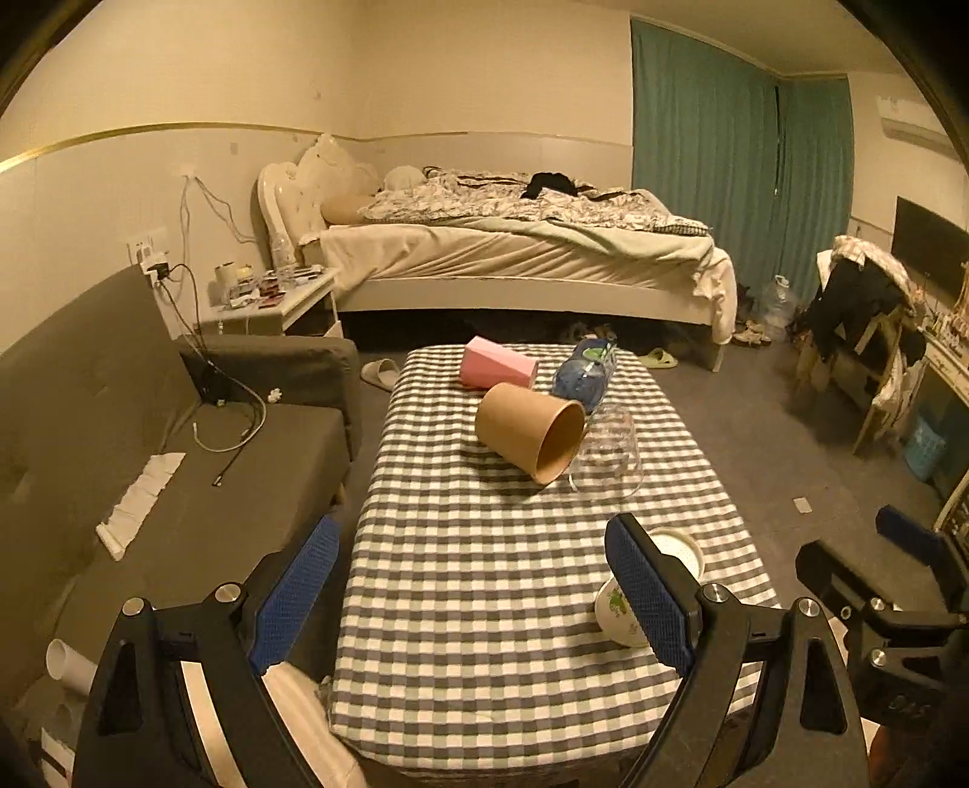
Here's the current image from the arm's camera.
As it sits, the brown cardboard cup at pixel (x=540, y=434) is 8.4 centimeters tall.
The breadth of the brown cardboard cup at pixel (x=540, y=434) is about 7.5 centimeters.
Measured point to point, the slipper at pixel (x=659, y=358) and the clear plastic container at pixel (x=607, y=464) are 149.8 centimeters apart.
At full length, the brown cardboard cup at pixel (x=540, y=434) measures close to 11.8 centimeters.
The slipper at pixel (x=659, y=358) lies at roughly 164.8 centimeters from the camera.
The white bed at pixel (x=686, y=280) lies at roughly 136.7 centimeters from the camera.
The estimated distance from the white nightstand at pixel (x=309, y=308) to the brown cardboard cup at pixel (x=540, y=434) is 114.0 centimeters.
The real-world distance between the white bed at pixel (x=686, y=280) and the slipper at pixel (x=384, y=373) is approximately 137.9 centimeters.
